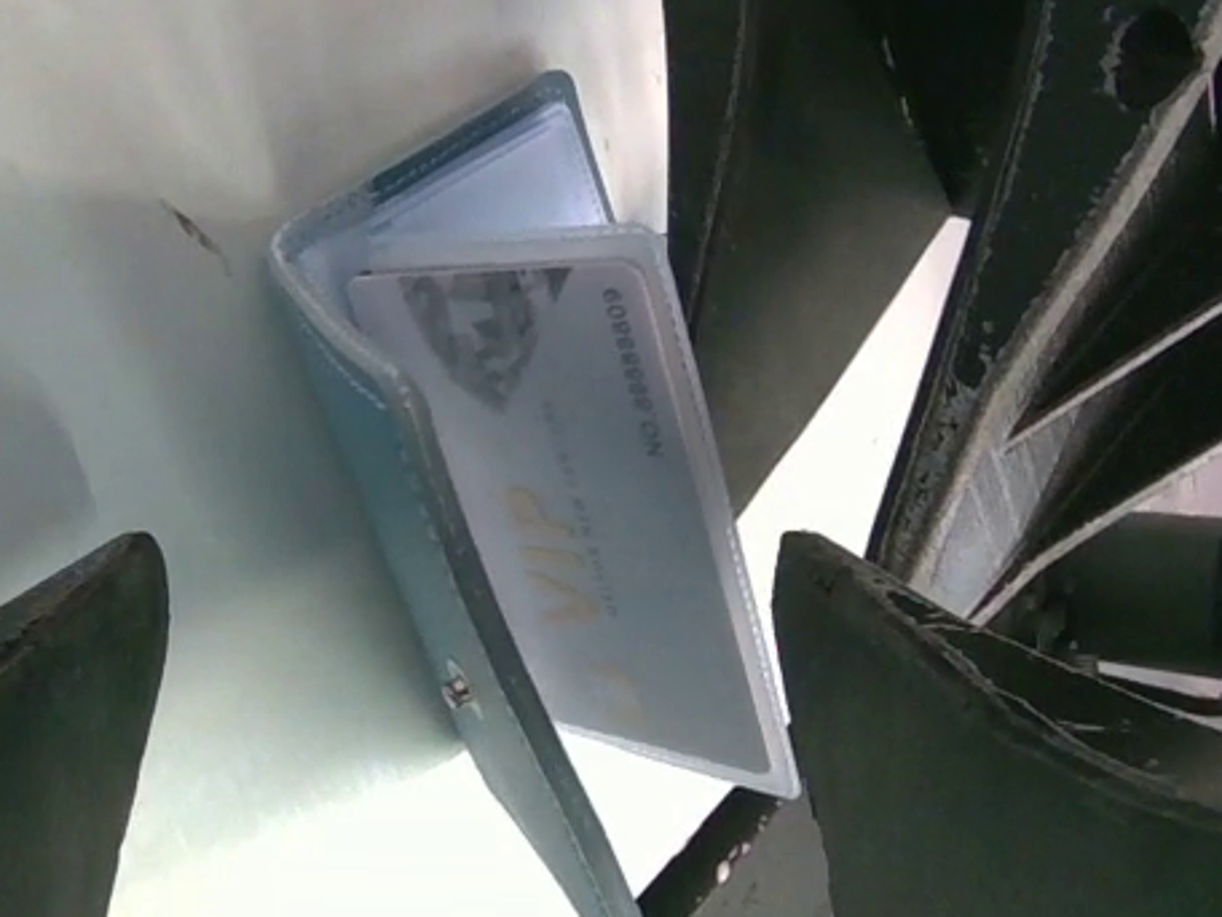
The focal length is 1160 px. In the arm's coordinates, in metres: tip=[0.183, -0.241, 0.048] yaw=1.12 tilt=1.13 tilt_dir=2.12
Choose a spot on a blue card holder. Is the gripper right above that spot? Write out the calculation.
Blue card holder: pixel (502, 180)
Where the gripper would land: (259, 534)
Offset right in the picture ≈ 0.056 m
Offset up in the picture ≈ 0.061 m
Picture right, in the arm's axes = (cos(yaw), sin(yaw)) = (cos(1.12), sin(1.12)) = (0.436, 0.900)
Picture up, in the arm's axes = (-sin(yaw), cos(yaw)) = (-0.900, 0.436)
Move = offset right * picture right + offset up * picture up = 0.056 * (0.436, 0.900) + 0.061 * (-0.900, 0.436) = (-0.030, 0.077) m
Goal = tip + move = (0.183, -0.241) + (-0.030, 0.077) = (0.153, -0.164) m
Length of the move = sqrt((-0.030)^2 + 0.077^2) = 0.083 m
Lined up (within 0.02 m)? 0.083 >= 0.02, so no
